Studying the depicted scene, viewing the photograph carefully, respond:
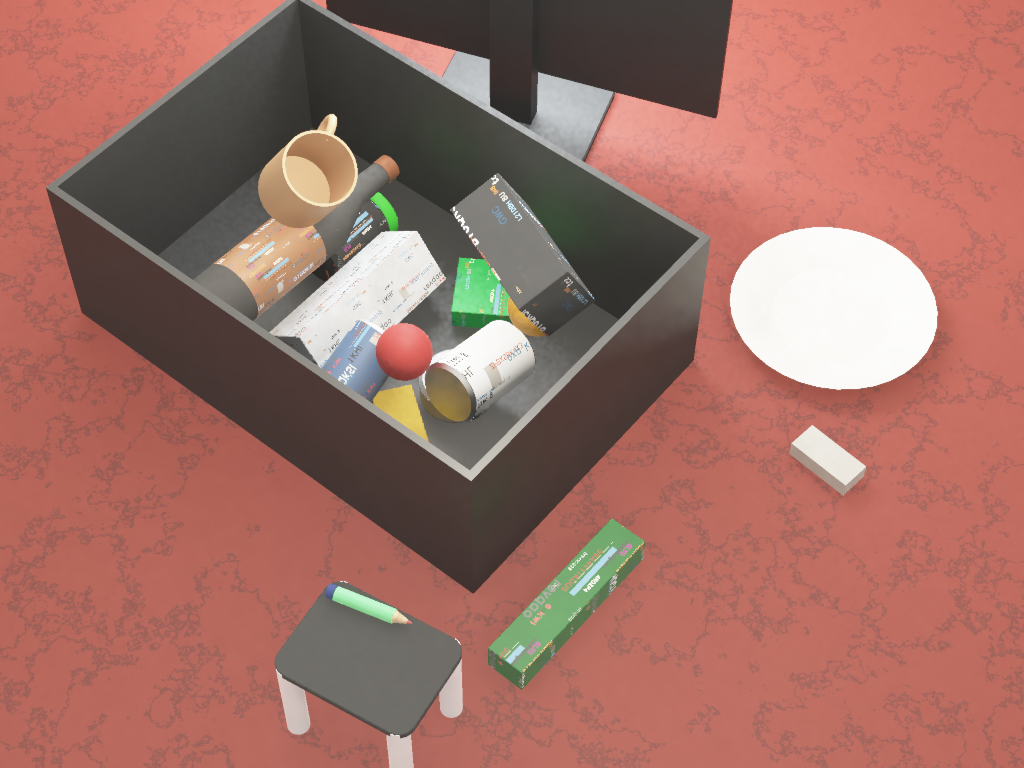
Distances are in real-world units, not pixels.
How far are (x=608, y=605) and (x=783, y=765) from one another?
24.9 cm

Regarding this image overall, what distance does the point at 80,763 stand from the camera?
6.238ft

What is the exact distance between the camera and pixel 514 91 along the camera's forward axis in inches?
93.26

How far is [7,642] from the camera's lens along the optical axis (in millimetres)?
1981

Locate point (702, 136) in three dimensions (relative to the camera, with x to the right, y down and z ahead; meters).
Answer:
(0.242, -0.314, 2.411)

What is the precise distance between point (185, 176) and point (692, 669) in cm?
83.6

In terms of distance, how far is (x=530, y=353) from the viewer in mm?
2093

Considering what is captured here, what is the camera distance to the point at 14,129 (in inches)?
94.91

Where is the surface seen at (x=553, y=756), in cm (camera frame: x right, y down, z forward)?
(4.2, 37.5, 190.9)

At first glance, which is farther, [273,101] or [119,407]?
[273,101]

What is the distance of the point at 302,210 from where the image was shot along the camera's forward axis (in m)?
2.052

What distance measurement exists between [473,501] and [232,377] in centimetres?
34.9

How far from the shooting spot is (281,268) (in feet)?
6.859

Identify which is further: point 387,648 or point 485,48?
point 485,48

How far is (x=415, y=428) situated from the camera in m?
2.089

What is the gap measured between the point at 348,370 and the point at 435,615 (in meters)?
0.283

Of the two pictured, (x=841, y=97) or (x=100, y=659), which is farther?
(x=841, y=97)
